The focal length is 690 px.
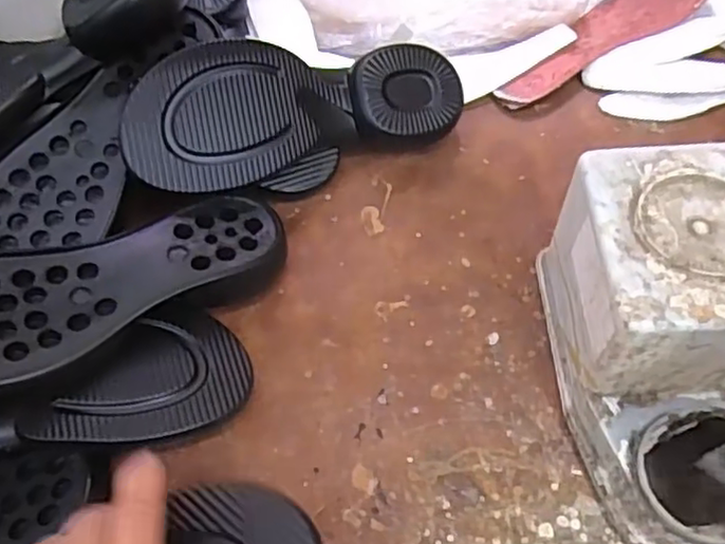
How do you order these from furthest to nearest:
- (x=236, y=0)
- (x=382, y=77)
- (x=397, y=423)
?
1. (x=236, y=0)
2. (x=382, y=77)
3. (x=397, y=423)

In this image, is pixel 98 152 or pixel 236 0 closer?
pixel 98 152

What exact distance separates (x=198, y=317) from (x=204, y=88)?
0.15m

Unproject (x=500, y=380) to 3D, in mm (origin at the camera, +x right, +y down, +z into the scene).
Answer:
(85, 67, 430)

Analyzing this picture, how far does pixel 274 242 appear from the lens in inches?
17.86

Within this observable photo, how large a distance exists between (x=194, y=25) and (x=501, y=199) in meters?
0.25

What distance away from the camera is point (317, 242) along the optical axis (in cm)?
49.3

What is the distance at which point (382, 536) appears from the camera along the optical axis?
1.263 feet

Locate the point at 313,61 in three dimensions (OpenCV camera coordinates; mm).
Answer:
(-40, -170, 555)

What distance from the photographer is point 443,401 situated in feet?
1.40

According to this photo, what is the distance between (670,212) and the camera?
0.35m

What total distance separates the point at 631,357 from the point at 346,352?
0.18 metres

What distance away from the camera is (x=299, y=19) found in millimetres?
572

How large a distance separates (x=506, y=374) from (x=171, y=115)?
0.876 ft

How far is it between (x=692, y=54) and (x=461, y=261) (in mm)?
273

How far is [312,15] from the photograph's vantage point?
57.0 cm

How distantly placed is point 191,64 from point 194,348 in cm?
18.3

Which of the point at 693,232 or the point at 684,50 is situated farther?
the point at 684,50

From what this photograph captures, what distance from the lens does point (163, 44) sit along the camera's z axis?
0.47 meters

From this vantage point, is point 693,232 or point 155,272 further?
point 155,272

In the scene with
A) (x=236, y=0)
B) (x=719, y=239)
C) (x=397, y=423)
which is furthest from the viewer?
(x=236, y=0)

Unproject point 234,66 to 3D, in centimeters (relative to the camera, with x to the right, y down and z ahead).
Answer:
(-8.6, -13.7, 45.8)

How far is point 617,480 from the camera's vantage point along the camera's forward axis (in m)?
0.37
